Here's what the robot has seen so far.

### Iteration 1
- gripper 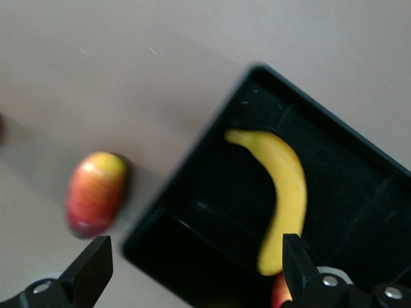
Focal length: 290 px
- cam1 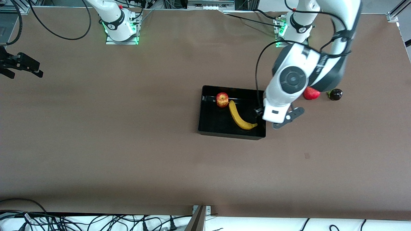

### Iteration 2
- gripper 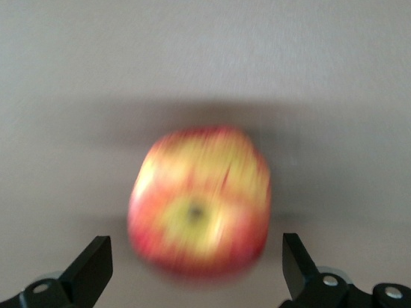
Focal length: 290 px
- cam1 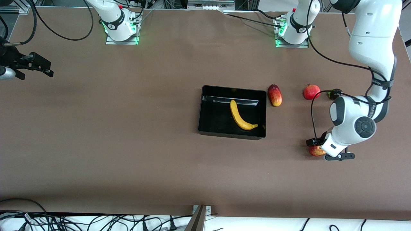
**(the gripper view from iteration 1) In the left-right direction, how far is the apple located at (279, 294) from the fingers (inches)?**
right: 3.3


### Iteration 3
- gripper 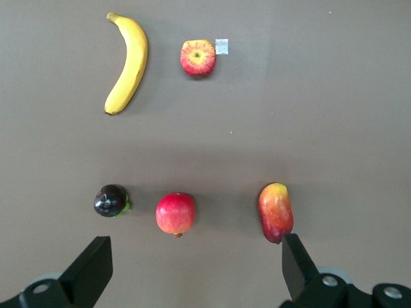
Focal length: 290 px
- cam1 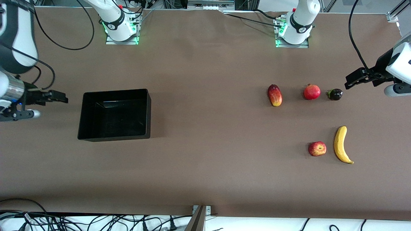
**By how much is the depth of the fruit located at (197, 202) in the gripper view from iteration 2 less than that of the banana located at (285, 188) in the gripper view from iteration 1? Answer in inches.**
8.1

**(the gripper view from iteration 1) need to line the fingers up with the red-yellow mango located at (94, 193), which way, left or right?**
left

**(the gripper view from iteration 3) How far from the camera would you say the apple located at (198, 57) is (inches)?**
19.8

